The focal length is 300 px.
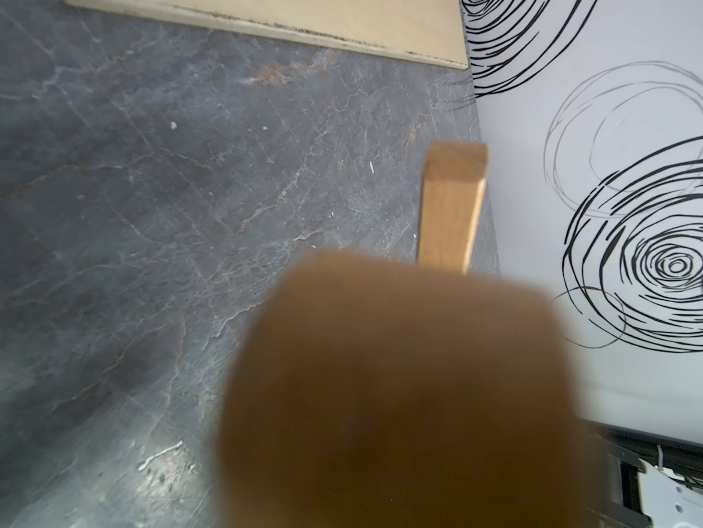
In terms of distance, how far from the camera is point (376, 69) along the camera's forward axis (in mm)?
247

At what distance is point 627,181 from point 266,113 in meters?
0.548

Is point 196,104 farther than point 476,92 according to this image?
No

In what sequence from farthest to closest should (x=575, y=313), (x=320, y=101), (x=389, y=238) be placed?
(x=575, y=313), (x=389, y=238), (x=320, y=101)

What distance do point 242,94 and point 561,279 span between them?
1.981 feet

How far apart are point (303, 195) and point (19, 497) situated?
153 millimetres

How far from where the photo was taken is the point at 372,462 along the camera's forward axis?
54mm

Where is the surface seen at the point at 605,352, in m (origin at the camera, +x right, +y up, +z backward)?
(0.478, -0.156, -0.543)

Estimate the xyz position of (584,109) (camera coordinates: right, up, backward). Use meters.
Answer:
(0.354, 0.219, -0.444)

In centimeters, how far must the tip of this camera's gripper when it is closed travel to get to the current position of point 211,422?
7.3

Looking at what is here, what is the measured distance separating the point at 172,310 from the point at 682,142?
62.1 cm

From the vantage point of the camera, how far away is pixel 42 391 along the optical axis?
0.299ft

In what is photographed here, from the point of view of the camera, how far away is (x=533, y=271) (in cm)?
56.5

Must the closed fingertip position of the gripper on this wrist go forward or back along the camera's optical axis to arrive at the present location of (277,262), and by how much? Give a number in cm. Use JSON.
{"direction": "forward", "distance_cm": 6.6}

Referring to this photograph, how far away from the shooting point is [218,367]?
5.23 inches

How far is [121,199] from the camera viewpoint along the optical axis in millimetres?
109

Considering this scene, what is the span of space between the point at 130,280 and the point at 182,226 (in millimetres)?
27

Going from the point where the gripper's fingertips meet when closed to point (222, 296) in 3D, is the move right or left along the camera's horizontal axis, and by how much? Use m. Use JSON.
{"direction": "left", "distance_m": 0.061}

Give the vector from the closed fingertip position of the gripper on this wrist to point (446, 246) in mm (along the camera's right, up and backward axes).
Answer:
(24, 56, 16)

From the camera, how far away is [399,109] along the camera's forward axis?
0.899 feet

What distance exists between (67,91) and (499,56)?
57.2cm

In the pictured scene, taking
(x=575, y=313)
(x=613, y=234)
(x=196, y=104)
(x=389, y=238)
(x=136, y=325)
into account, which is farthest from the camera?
(x=575, y=313)

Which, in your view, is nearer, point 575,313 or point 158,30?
point 158,30

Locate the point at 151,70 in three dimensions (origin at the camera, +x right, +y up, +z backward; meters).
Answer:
(-0.079, 0.072, -0.119)

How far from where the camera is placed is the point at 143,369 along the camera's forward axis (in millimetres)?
111

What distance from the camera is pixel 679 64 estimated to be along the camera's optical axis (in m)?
0.377

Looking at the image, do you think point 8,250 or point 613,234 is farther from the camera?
point 613,234
